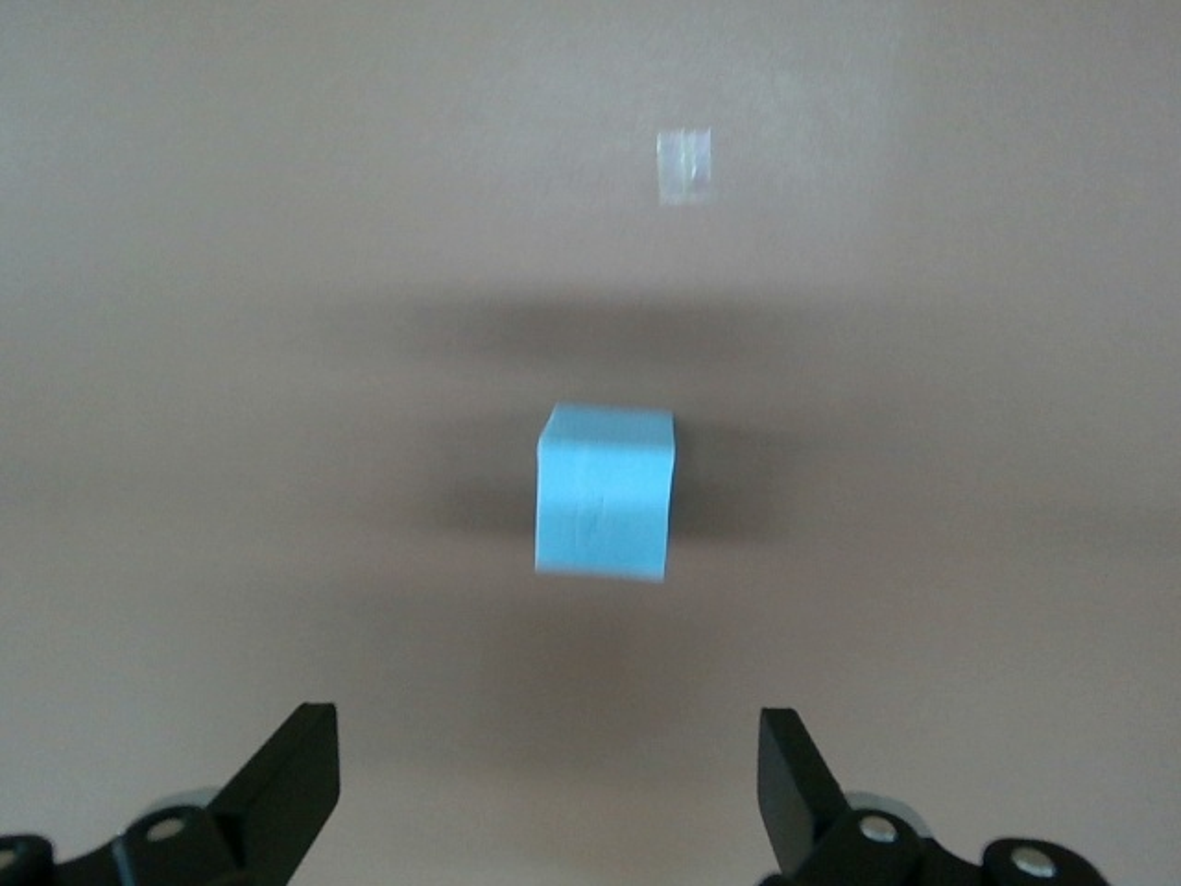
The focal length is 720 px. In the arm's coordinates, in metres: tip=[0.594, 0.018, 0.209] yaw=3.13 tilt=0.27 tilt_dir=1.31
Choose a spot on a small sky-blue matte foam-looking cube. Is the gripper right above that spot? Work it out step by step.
Small sky-blue matte foam-looking cube: pixel (604, 456)
Spot straight below the gripper: (596, 471)
Offset right in the image ≈ 0.004 m
Offset up in the image ≈ 0.007 m
Image right, in the arm's axes = (cos(yaw), sin(yaw)) = (cos(3.13), sin(3.13)) = (-1.000, 0.012)
Image up, in the arm's axes = (-sin(yaw), cos(yaw)) = (-0.012, -1.000)
Move = offset right · image right + offset up · image up = 0.004 · (-1.000, 0.012) + 0.007 · (-0.012, -1.000) = (-0.004, -0.007) m
Target = tip + move = (0.594, 0.018) + (-0.004, -0.007) = (0.590, 0.011) m
Distance to move = √((-0.004)² + (-0.007)²) = 0.008 m
Lined up (within 0.02 m)? 0.008 < 0.02, so yes
